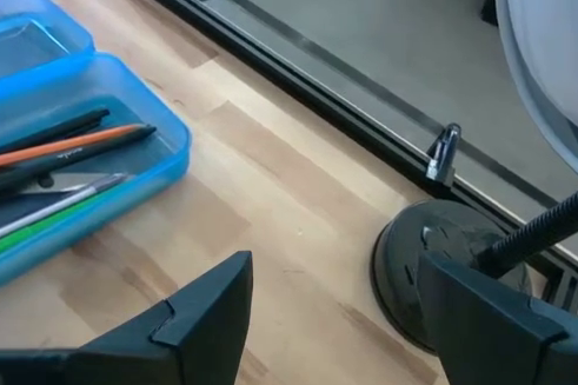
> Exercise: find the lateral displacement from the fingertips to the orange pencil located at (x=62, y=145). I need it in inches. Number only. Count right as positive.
-8.0
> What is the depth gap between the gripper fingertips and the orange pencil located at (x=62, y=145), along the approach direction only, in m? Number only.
0.200
